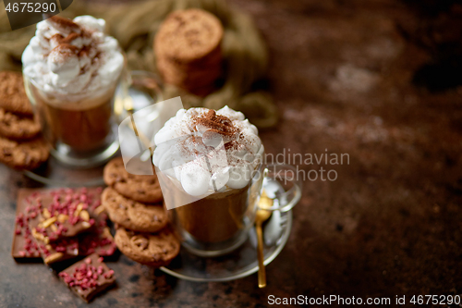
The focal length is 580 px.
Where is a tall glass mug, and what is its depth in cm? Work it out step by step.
Location: (75, 87)
Opposite edges: (66, 18), (84, 166)
Span in the image = sqrt((84 - 66)**2 + (166 - 18)**2) = 149 px
Real span ~ 12.6 cm
Distance from the camera = focal length * real span / span in the image = 580 * 12.6 / 149 = 49.0 cm
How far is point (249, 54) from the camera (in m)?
0.61
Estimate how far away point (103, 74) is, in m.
0.49
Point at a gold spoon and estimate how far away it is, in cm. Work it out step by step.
Location: (260, 234)
Opposite edges: (260, 287), (263, 190)
Span in the image = sqrt((263 - 260)**2 + (287 - 190)**2) = 97 px
Real span ~ 8.6 cm
Distance from the camera = focal length * real span / span in the image = 580 * 8.6 / 97 = 51.4 cm
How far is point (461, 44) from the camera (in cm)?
63.9
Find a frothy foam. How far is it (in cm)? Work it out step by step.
Location: (208, 150)
Opposite edges: (156, 148), (262, 151)
Span in the image = sqrt((262 - 156)**2 + (151 - 148)**2) = 106 px
Real span ~ 7.9 cm
Distance from the camera = focal length * real span / span in the image = 580 * 7.9 / 106 = 43.2 cm
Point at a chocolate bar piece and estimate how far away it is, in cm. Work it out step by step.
Location: (62, 213)
Opposite edges: (30, 227), (99, 196)
Span in the image = sqrt((99 - 30)**2 + (227 - 196)**2) = 76 px
Real span ~ 6.4 cm
Distance from the camera = focal length * real span / span in the image = 580 * 6.4 / 76 = 48.8 cm
